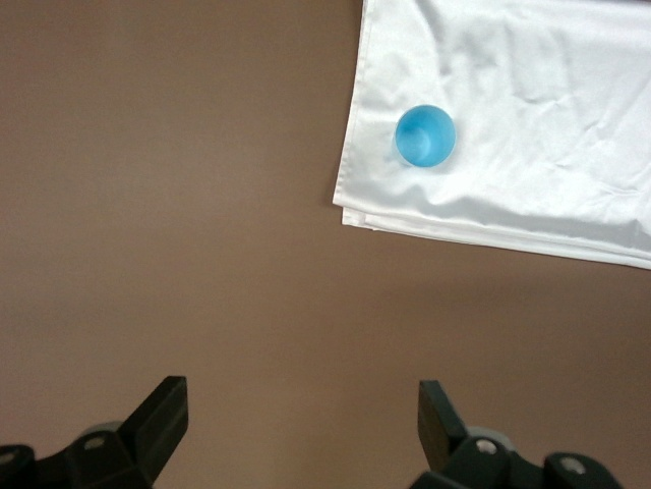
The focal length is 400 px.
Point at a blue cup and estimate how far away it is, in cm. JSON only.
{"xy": [426, 136], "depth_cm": 47.9}
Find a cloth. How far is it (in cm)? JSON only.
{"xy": [529, 122], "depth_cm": 55.3}
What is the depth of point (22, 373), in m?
0.62
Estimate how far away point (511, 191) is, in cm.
56.3
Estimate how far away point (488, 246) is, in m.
0.57
